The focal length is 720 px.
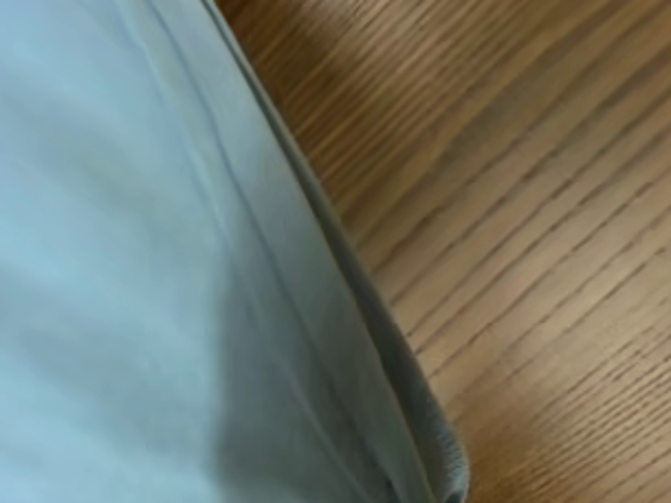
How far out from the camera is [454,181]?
0.22 meters

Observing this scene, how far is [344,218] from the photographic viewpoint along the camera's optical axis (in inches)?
9.13

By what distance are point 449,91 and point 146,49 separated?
0.09 m

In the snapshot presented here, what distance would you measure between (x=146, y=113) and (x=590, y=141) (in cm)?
13.1

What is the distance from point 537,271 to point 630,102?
61 mm

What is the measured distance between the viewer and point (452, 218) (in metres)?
0.23

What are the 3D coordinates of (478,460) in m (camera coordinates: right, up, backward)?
(0.055, -0.080, -0.264)

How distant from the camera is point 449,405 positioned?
0.841 ft

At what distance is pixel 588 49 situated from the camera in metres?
0.20

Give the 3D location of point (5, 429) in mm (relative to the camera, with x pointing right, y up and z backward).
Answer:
(-113, -62, -258)

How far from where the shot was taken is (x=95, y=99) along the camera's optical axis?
21.2 cm

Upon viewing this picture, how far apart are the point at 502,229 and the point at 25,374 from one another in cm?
16.6

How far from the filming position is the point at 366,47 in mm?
211

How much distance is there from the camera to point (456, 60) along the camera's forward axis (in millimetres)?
210

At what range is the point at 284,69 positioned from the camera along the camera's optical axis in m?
0.21

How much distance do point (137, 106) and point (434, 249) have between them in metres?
0.10

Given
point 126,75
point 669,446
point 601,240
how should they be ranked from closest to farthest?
point 126,75, point 601,240, point 669,446

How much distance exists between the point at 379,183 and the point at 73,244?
3.76 inches

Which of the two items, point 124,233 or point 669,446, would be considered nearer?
point 124,233

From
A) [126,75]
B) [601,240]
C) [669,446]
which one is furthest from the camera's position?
[669,446]

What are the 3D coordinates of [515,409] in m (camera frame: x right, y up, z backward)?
(0.067, -0.059, -0.255)

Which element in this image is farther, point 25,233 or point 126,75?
point 25,233

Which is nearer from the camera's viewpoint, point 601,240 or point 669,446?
point 601,240
